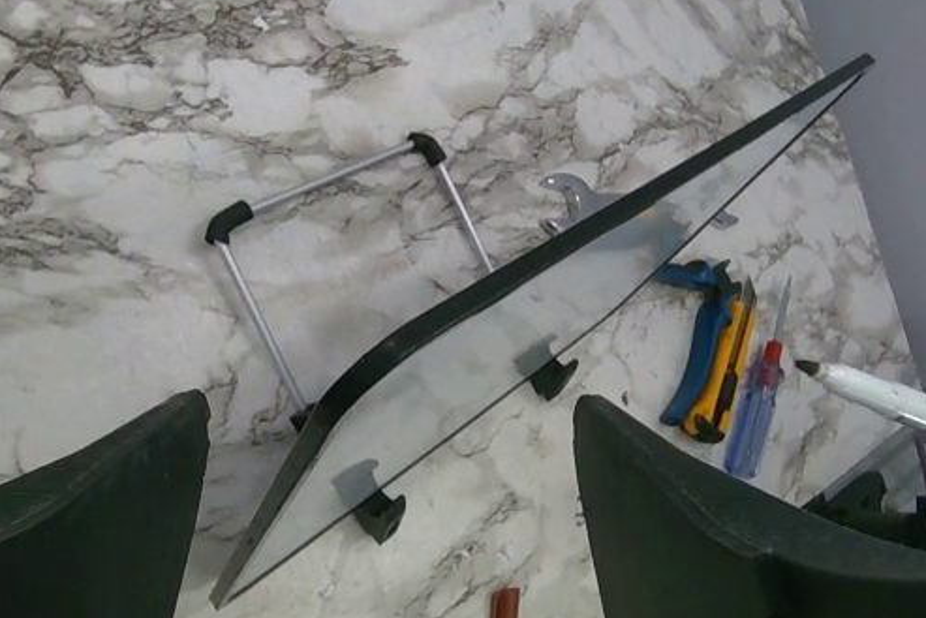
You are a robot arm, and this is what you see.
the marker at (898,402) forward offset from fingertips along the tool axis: 22 millimeters
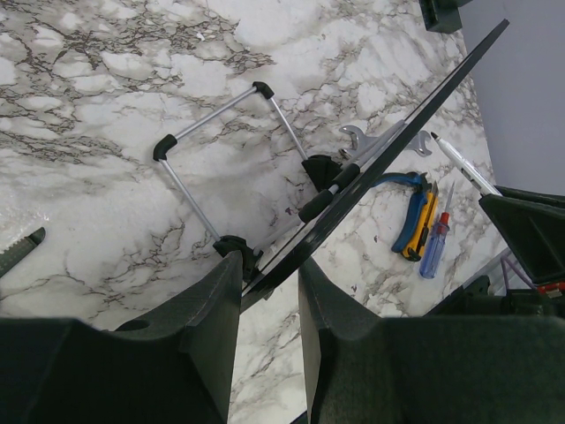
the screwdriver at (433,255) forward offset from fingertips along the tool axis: 210 millimeters
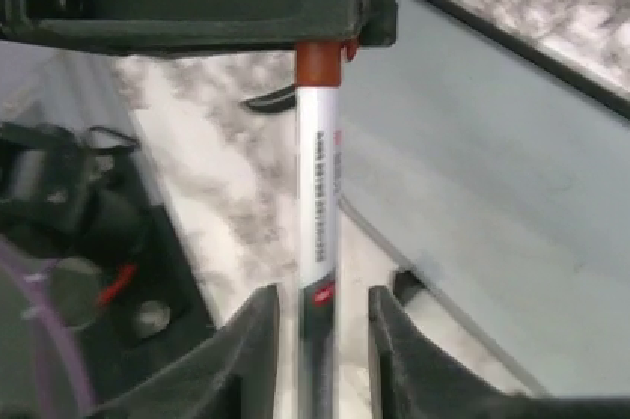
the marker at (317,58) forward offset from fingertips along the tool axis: 26 millimeters
